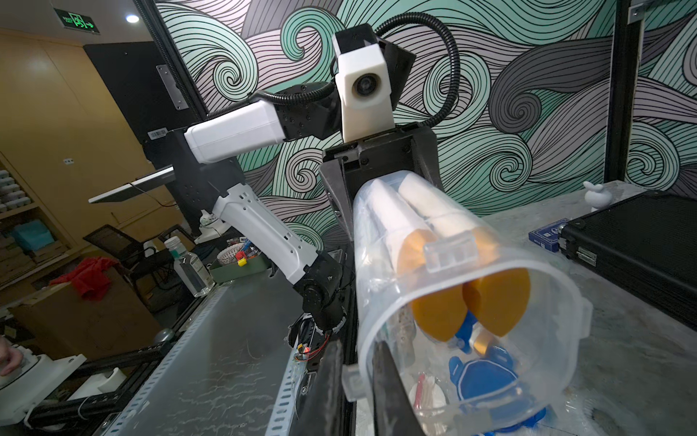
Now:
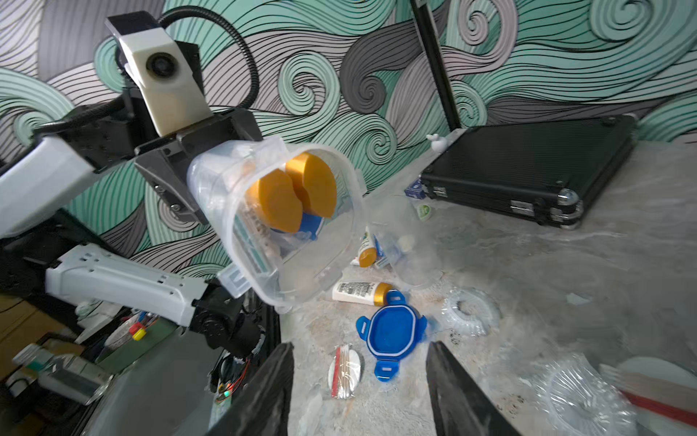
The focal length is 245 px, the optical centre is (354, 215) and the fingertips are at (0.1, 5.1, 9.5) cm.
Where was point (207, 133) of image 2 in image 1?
[384, 148]
